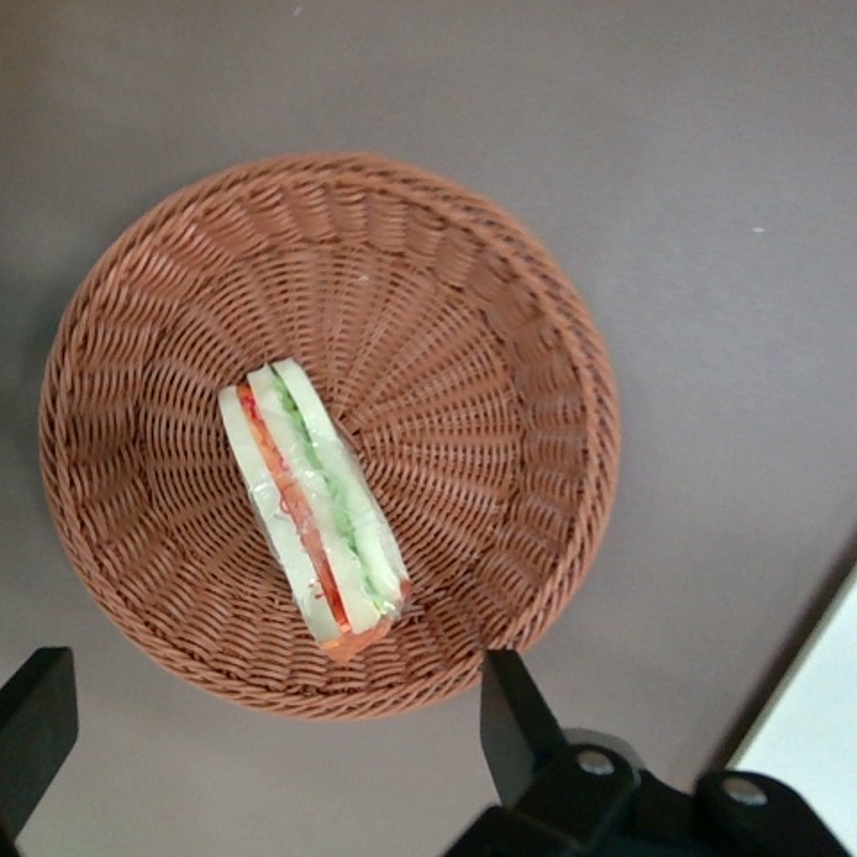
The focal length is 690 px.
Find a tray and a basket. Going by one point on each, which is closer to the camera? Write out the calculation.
Tray: at (848, 732), depth ≈ 41.5 cm
Basket: at (509, 357), depth ≈ 37.3 cm
Depths: 37.3 < 41.5
Closer: basket
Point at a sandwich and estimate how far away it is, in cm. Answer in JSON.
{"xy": [307, 504], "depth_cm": 31.7}
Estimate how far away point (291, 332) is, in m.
0.38
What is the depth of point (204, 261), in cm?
36.5
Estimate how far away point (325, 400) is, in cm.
37.9
